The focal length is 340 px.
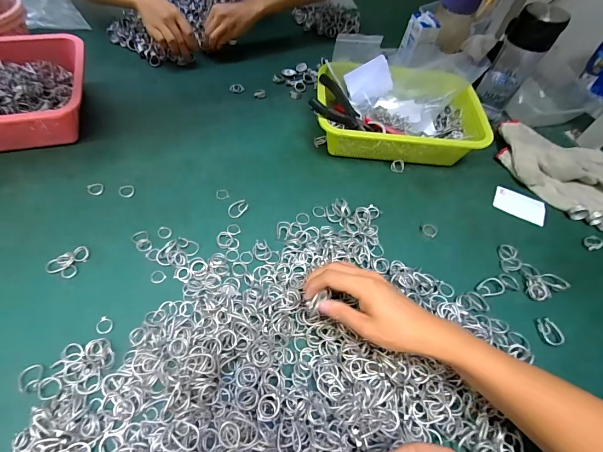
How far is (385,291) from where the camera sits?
0.320 m

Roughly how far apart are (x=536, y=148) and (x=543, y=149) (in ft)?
0.040

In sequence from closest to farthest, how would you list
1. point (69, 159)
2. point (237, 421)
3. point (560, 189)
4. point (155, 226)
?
point (237, 421)
point (155, 226)
point (69, 159)
point (560, 189)

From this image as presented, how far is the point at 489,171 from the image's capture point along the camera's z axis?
2.035ft

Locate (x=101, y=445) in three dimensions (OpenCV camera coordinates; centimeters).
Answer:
(-19.2, 21.1, 29.6)

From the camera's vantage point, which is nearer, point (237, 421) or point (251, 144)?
point (237, 421)

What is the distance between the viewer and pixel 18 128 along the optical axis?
46.8cm

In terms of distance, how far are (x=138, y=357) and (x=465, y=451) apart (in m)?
0.346

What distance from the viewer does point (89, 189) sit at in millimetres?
471

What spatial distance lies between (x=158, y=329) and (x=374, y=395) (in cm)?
24.3

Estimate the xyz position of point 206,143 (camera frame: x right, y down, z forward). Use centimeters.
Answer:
(-16.2, -13.8, 55.7)

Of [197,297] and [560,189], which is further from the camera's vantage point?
[560,189]

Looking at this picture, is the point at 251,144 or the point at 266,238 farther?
the point at 251,144

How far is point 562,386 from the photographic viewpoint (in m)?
0.303

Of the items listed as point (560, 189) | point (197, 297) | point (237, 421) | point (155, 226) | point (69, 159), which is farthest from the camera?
point (560, 189)

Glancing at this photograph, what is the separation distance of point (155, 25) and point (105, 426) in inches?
25.88

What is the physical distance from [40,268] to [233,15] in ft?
1.892

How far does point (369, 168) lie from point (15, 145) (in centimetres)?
56.2

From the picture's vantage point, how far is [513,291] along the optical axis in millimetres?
465

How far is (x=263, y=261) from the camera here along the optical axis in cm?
44.3

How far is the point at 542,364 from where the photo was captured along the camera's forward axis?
1.379 ft

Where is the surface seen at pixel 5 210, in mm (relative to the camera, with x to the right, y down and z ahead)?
(-404, -21, 421)

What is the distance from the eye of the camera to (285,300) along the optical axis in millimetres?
398
